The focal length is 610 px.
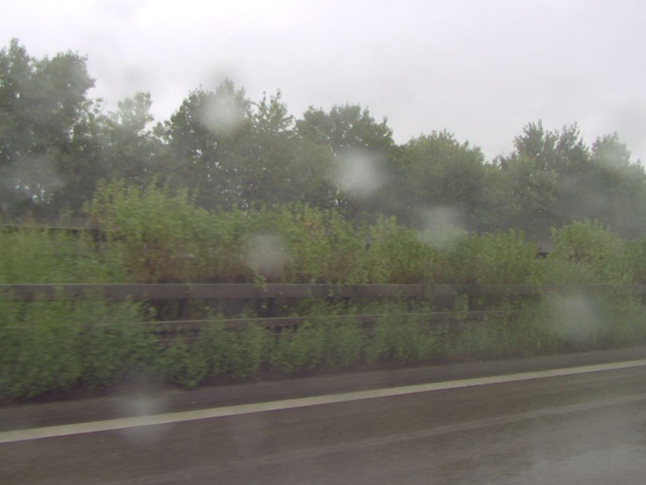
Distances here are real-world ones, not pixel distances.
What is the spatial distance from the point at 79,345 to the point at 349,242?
4.18 m

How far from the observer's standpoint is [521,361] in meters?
9.95

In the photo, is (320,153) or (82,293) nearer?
(82,293)

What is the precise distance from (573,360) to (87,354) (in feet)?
28.3

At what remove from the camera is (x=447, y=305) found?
31.6 feet

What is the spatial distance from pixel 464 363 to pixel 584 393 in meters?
3.67

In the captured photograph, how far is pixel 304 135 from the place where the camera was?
112 ft

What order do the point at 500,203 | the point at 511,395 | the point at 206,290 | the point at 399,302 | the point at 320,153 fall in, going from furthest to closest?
the point at 500,203 → the point at 320,153 → the point at 511,395 → the point at 399,302 → the point at 206,290

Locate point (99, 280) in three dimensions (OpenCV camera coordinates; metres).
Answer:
(-2.46, 0.40, 6.50)

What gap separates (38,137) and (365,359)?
20953 millimetres

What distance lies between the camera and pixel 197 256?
775 cm

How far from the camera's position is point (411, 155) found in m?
42.1

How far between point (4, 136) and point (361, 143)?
2236 centimetres

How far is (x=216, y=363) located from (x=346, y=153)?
36.6 meters

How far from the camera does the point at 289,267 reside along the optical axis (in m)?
8.59

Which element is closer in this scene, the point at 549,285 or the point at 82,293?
the point at 82,293

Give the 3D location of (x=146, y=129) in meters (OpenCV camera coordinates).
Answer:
(-9.19, -5.67, 31.19)

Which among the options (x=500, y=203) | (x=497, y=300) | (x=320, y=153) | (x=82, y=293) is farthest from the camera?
(x=500, y=203)

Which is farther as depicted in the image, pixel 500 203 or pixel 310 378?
pixel 500 203

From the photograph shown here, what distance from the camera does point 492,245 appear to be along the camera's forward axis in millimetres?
10848

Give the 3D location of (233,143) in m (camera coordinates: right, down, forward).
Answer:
(-4.91, -5.19, 33.28)

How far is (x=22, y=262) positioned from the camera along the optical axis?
6875 millimetres

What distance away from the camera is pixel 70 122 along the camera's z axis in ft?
87.4
